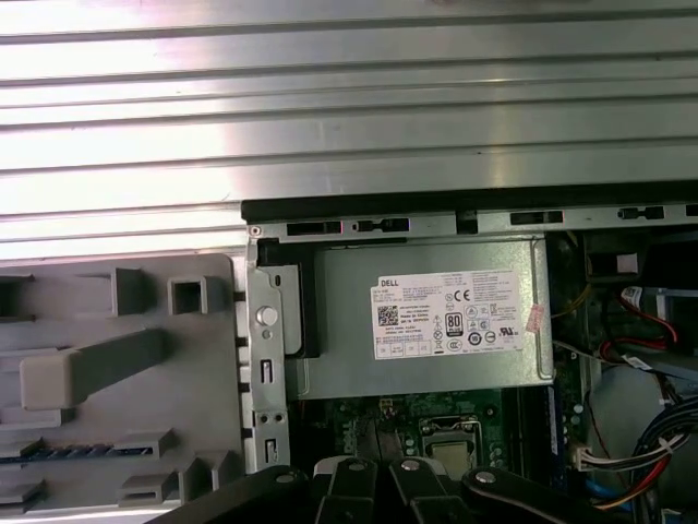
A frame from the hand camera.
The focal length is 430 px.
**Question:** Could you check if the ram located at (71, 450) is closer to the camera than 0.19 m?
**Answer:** no

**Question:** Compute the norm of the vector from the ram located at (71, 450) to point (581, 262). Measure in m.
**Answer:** ~0.407 m

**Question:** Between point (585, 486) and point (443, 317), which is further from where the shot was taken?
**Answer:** point (585, 486)

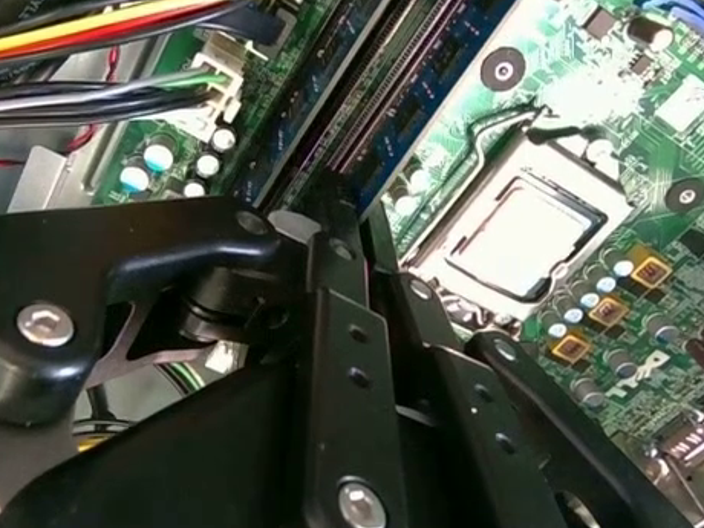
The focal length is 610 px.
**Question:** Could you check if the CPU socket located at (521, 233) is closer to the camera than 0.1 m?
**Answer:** no

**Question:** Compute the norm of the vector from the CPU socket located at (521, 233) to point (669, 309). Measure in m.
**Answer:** ~0.071 m

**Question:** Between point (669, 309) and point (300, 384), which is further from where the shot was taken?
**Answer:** point (669, 309)

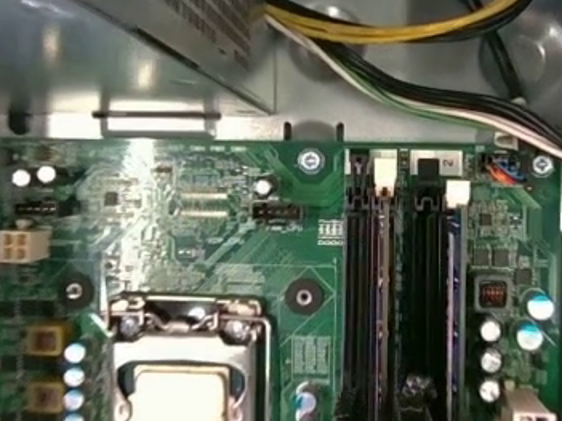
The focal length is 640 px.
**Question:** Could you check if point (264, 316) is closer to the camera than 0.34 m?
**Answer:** yes

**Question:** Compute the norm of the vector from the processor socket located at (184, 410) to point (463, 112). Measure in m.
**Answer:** ~0.127 m

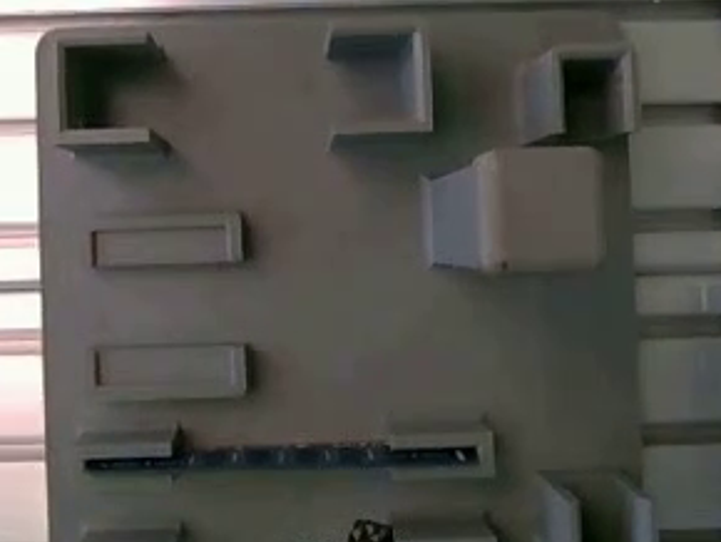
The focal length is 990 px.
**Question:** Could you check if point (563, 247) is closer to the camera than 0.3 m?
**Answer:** yes

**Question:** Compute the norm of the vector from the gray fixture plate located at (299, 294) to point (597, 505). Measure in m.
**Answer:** ~0.128 m

